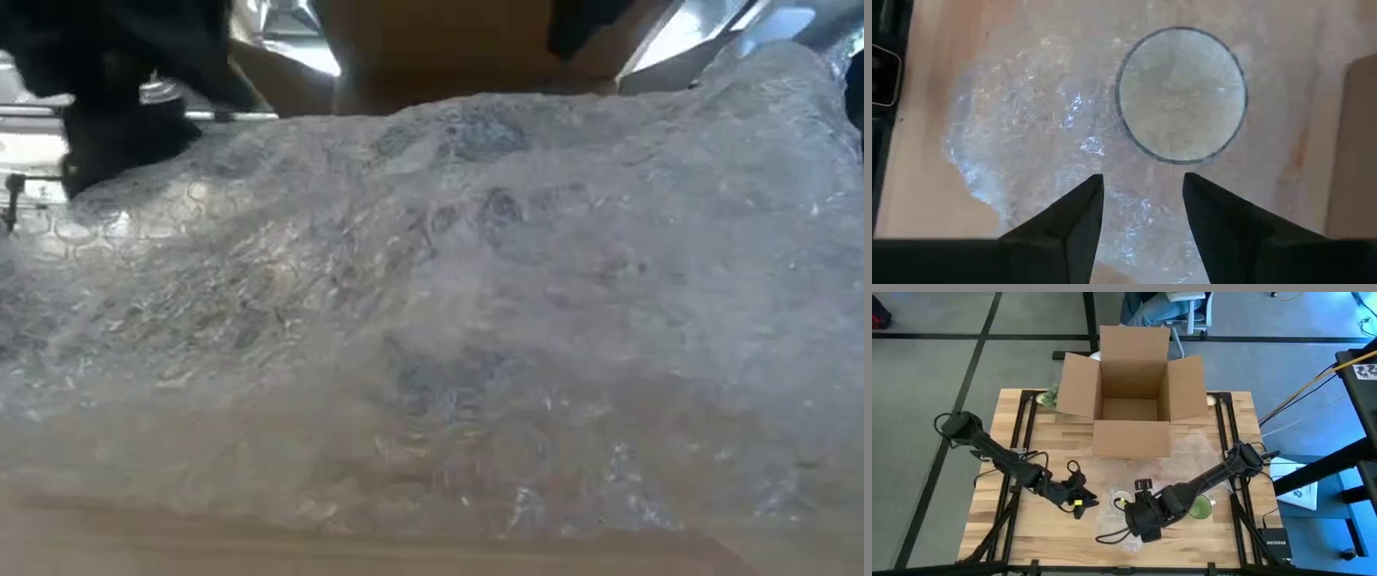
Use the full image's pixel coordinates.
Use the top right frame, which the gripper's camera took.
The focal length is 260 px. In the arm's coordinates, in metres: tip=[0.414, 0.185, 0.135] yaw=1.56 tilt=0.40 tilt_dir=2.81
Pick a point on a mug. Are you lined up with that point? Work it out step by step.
Mug: at (1181, 95)
Spot straight below the gripper: (1114, 164)
Error right in the image ≈ 0.071 m
Error up in the image ≈ 0.072 m
Image right, in the arm's axes = (cos(yaw), sin(yaw)) = (cos(1.56), sin(1.56)) = (0.011, 1.000)
Image up, in the arm's axes = (-sin(yaw), cos(yaw)) = (-1.000, 0.011)
Move = error right * image right + error up * image up = 0.071 * (0.011, 1.000) + 0.072 * (-1.000, 0.011) = (-0.071, 0.072) m
New position = tip + move = (0.414, 0.185) + (-0.071, 0.072) = (0.343, 0.257) m
Length of the move = sqrt((-0.071)^2 + 0.072^2) = 0.101 m
Lined up (within 0.02 m)? 0.101 >= 0.02, so no
